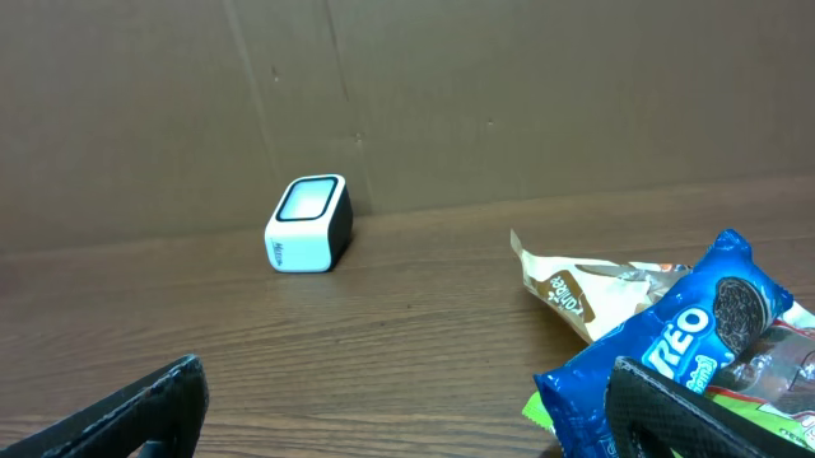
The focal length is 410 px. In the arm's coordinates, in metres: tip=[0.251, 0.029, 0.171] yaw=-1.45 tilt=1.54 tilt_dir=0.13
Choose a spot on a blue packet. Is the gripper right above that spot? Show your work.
Blue packet: at (692, 332)
Where the gripper would land: below the image
Gap right in the image ≈ 0.141 m
Gap up in the image ≈ 0.105 m
Image right, in the arm's axes = (cos(yaw), sin(yaw)) = (cos(-1.45), sin(-1.45)) = (0.121, -0.993)
Image up, in the arm's axes = (-sin(yaw), cos(yaw)) = (0.993, 0.121)
Move = gap right × image right + gap up × image up = 0.141 × (0.121, -0.993) + 0.105 × (0.993, 0.121) = (0.121, -0.127) m
New position = tip + move = (0.251, 0.029) + (0.121, -0.127) = (0.372, -0.098) m
Length of the move = √(0.121² + (-0.127)²) = 0.175 m
Lined up (within 0.02 m)? 0.175 ≥ 0.02, so no
